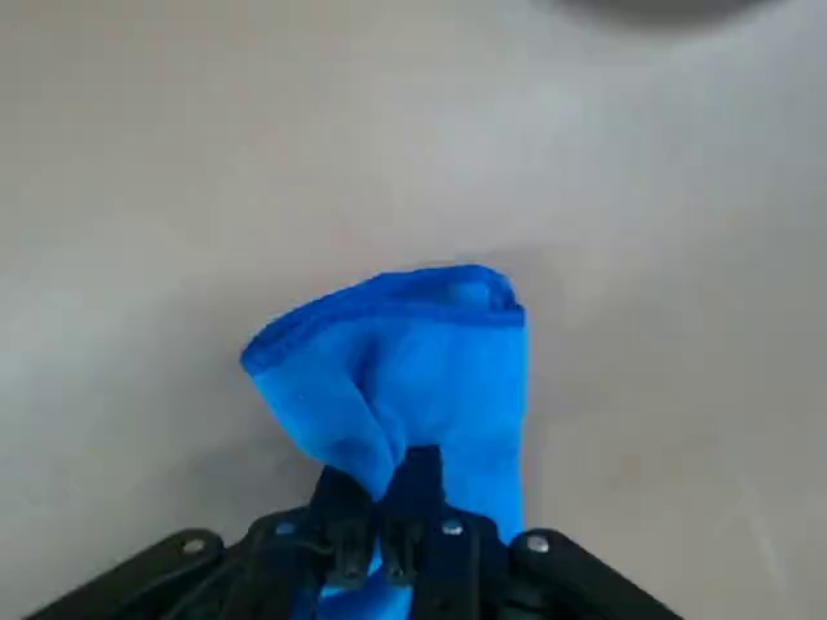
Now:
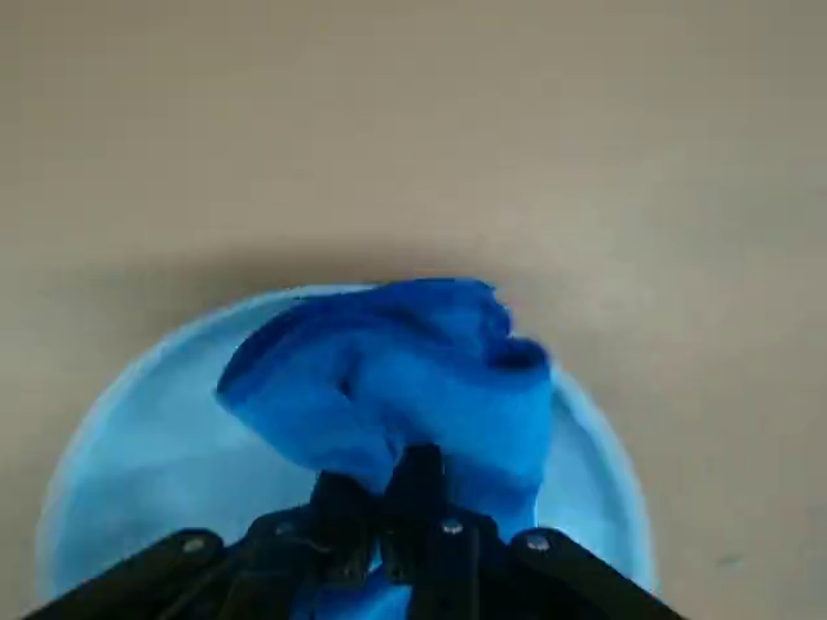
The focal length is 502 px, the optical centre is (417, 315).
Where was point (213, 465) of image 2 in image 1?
out of view
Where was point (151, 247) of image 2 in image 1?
out of view
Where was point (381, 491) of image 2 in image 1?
moved
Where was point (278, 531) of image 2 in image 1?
on the gripper
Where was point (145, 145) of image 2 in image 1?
out of view
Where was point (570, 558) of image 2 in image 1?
on the gripper
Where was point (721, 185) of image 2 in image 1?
out of view
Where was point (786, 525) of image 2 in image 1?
out of view
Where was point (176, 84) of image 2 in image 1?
out of view
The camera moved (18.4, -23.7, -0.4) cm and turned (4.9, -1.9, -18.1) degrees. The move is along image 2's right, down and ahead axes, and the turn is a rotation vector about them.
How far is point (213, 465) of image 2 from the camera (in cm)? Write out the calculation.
Match in image 1: out of view, so can't triangulate
Depth ≈ 18.4 cm
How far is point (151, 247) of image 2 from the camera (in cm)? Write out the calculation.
Match in image 1: out of view, so can't triangulate
Depth ≈ 18.6 cm
